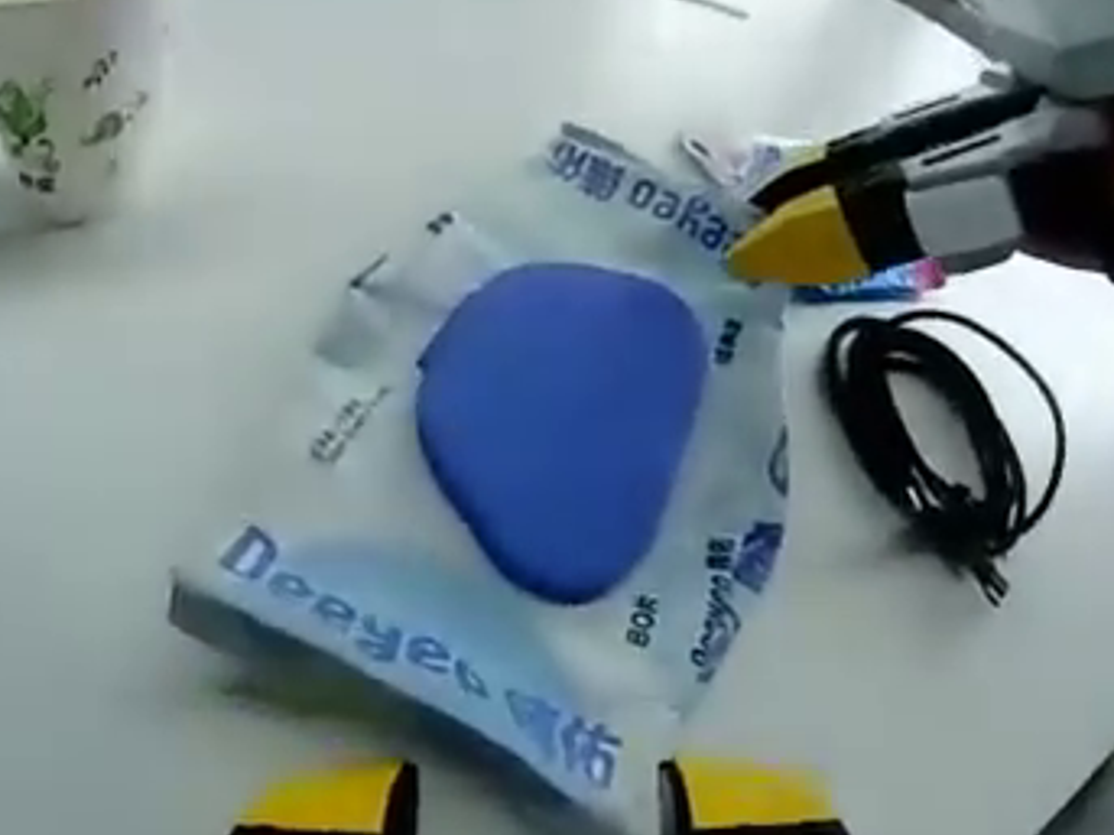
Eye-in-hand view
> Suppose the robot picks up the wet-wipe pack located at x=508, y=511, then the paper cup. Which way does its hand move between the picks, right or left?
Left
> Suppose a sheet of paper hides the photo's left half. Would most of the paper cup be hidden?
Yes
